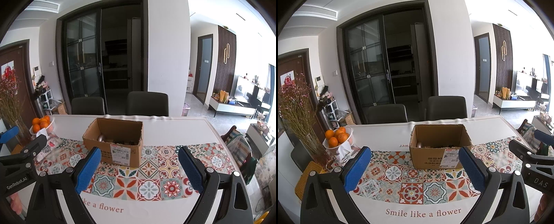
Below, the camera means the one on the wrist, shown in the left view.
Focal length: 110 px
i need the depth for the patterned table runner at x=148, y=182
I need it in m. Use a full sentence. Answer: Relative to the camera, the patterned table runner at x=148, y=182 sits at a depth of 0.372 meters.
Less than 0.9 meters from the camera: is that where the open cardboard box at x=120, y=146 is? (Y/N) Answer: Y
